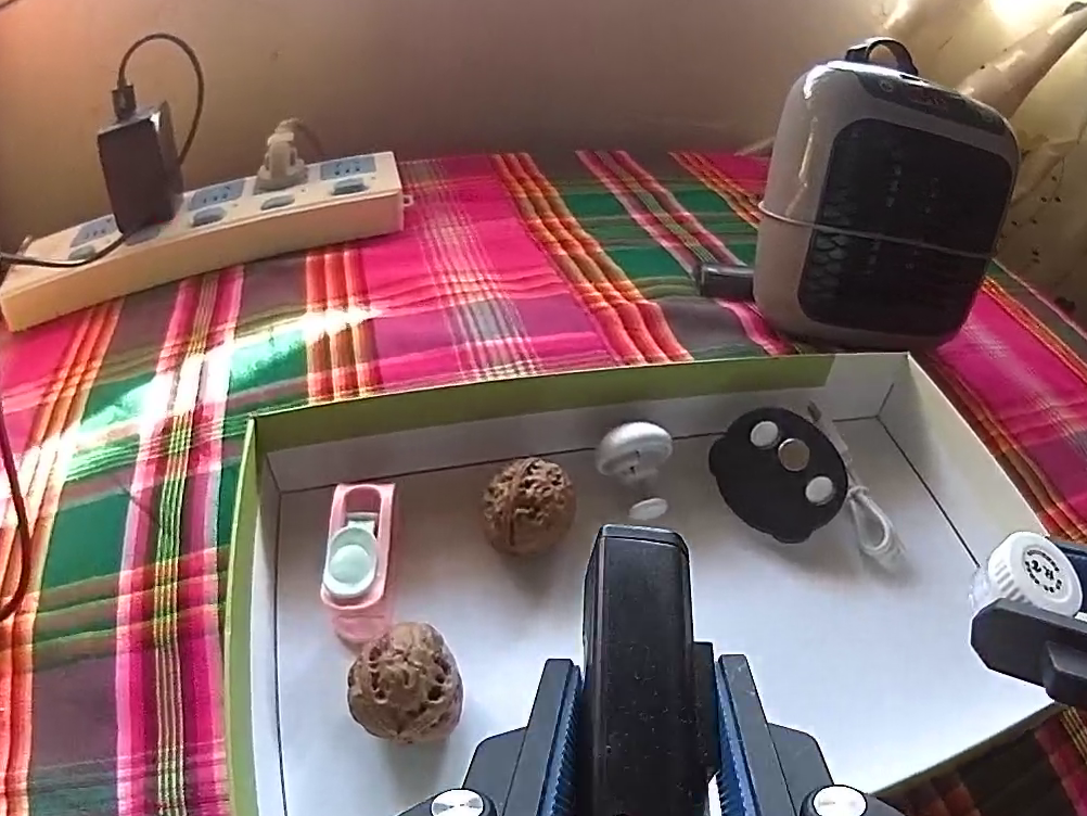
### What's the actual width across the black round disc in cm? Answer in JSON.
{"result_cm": 4.2}

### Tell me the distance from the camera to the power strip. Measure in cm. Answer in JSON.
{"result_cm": 27.8}

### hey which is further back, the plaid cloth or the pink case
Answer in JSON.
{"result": "plaid cloth"}

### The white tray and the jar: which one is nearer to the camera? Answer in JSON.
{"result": "jar"}

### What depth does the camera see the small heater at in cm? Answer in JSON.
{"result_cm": 25.0}

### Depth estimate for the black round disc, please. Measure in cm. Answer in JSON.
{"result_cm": 21.7}

